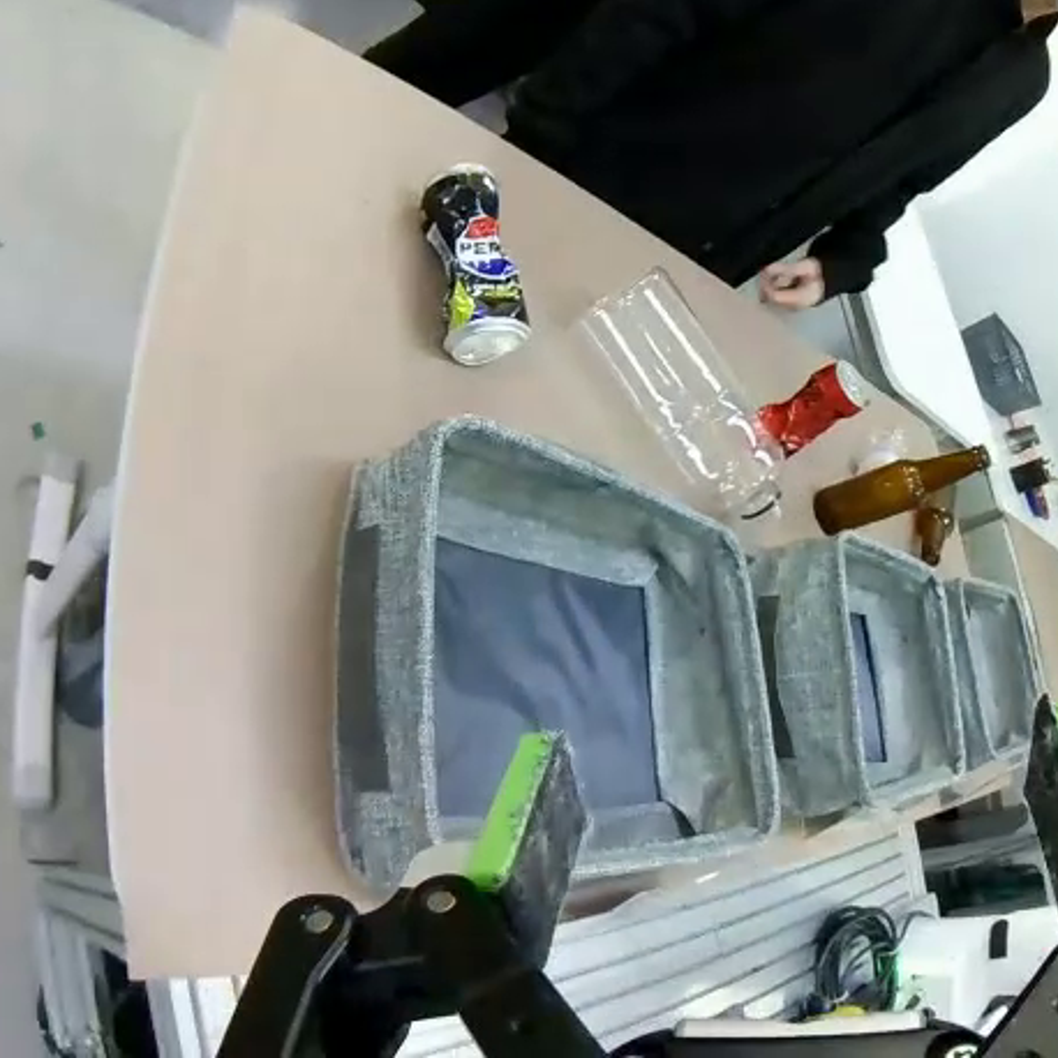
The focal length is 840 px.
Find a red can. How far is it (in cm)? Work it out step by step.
Position in the image: (830, 398)
Endpoints: (773, 436), (858, 377)
Apparent span = √((858 − 773)² + (436 − 377)²) = 103 px
Real span ≈ 10.1 cm
Distance = focal length × real span ÷ apparent span = 840 × 10.1 ÷ 103 = 82.4 cm
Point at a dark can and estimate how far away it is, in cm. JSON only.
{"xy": [488, 324], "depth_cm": 51.0}
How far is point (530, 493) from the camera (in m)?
0.49
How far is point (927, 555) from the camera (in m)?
1.09
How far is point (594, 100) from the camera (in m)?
0.82
